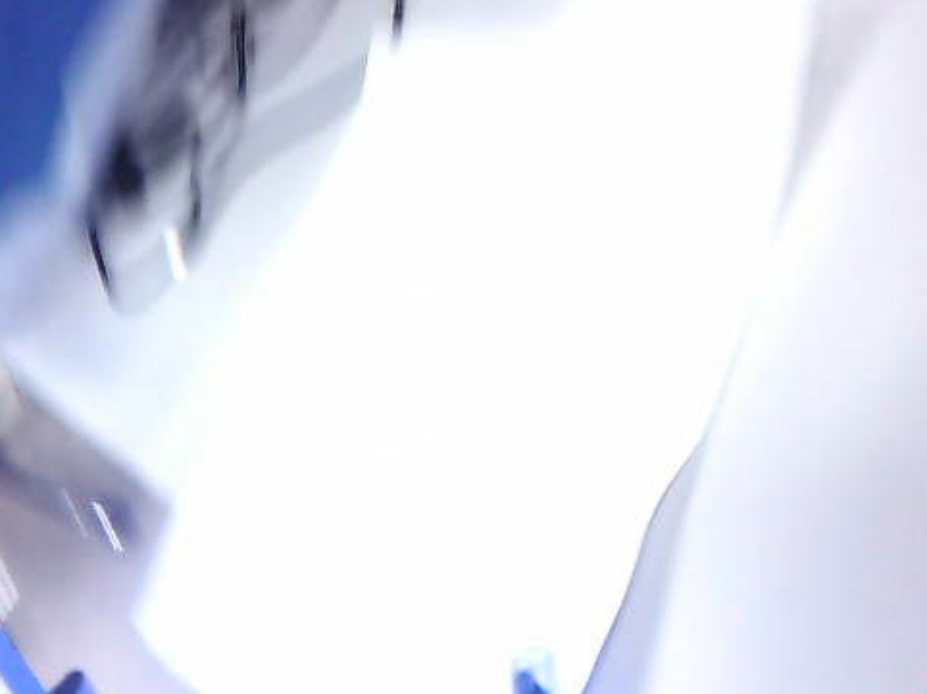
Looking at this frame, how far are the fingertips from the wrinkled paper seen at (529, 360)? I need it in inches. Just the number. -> 8.3
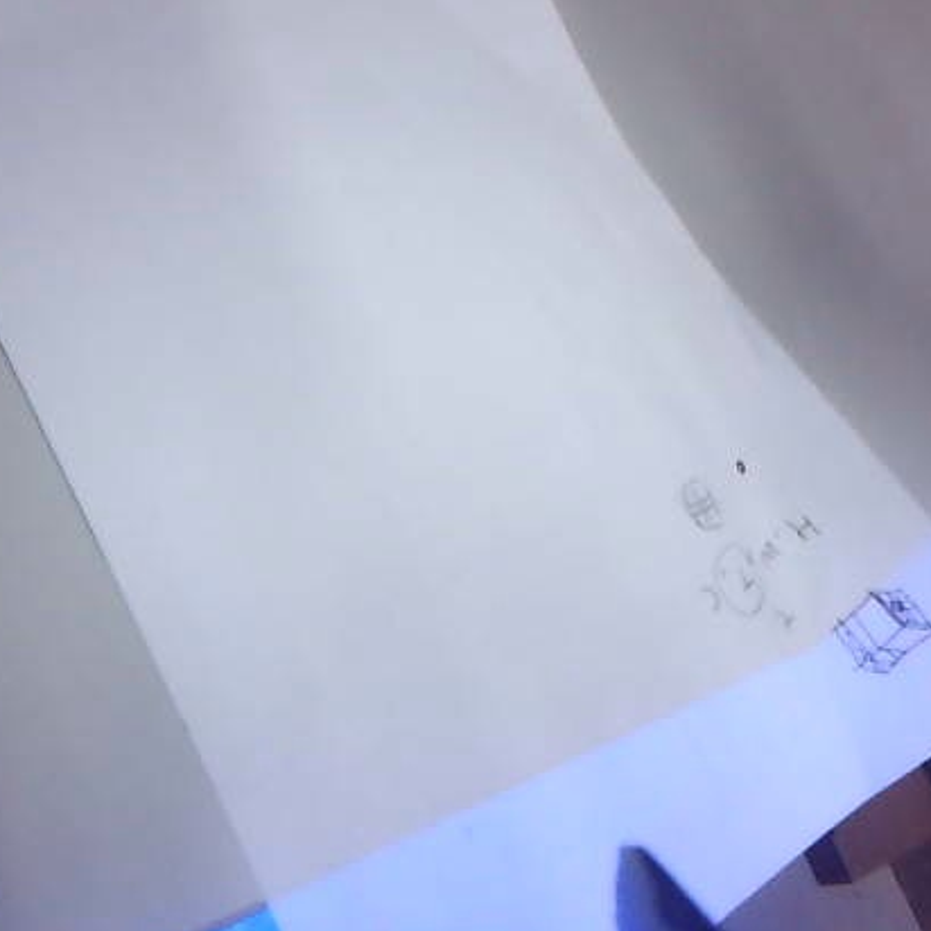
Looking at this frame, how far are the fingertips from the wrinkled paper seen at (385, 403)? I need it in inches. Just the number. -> 6.6
